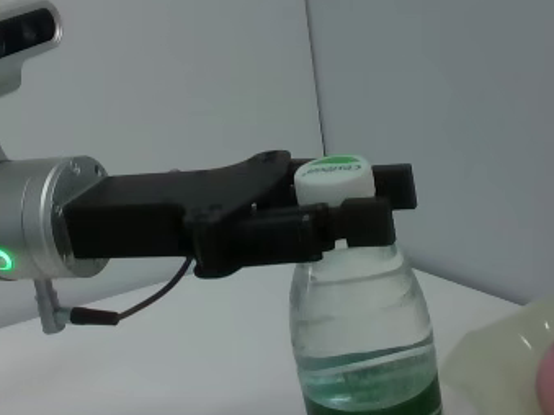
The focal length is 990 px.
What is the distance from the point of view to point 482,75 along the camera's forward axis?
748 millimetres

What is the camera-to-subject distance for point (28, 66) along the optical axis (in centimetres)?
84.7

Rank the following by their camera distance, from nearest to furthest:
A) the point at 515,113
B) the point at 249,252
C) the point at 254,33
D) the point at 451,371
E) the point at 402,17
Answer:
the point at 249,252 < the point at 451,371 < the point at 515,113 < the point at 402,17 < the point at 254,33

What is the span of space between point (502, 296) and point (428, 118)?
0.511ft

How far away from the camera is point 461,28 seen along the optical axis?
756 mm

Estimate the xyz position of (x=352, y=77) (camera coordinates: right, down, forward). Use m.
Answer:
(0.070, -0.122, 0.922)

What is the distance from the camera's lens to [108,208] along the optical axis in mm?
434

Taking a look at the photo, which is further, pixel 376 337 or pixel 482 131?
pixel 482 131

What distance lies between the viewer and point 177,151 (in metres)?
0.930

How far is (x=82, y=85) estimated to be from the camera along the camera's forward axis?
2.868ft

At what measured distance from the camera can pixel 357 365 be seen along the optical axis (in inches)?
17.26

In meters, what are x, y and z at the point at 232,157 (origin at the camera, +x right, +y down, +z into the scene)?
(-0.043, -0.048, 0.958)

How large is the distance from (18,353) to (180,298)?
15.4 centimetres

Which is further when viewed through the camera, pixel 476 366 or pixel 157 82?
pixel 157 82

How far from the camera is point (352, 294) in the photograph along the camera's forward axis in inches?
17.29

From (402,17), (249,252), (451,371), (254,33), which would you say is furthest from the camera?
(254,33)

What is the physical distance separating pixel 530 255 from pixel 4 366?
41.1cm

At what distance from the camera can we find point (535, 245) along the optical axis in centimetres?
74.4

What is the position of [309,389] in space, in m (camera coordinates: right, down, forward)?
(0.015, 0.082, 0.453)

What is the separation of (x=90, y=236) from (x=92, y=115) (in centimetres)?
46.1

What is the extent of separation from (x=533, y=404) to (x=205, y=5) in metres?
0.508

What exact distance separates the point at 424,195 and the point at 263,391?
10.72 inches

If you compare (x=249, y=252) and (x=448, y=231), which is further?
(x=448, y=231)
